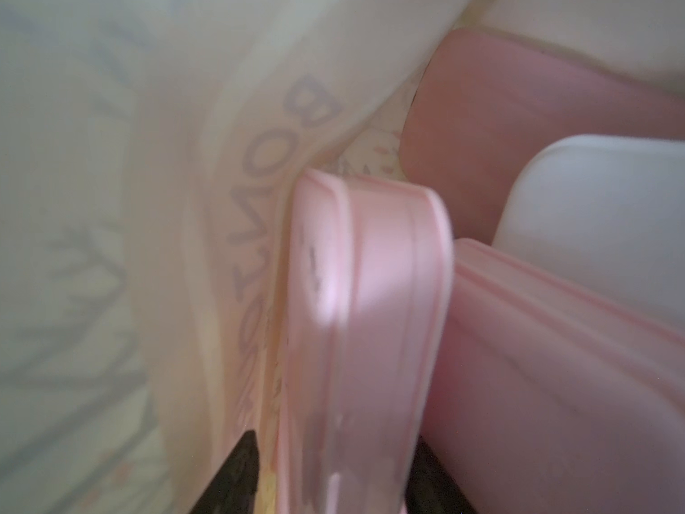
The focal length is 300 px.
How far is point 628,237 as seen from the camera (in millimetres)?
83

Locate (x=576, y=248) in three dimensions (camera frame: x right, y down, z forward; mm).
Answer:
(65, -2, 90)

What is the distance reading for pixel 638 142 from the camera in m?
0.082

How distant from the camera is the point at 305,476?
7.0cm

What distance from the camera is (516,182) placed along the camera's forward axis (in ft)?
0.334

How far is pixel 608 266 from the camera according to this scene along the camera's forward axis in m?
0.086

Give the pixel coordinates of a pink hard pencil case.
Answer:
[371, 315]

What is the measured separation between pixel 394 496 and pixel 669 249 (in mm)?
86

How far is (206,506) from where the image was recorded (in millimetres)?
62

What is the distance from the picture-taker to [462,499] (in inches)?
2.60

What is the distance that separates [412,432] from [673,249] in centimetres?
7.3

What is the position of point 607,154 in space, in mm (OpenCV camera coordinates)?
(68, -25, 85)

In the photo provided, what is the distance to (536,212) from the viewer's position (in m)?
0.096
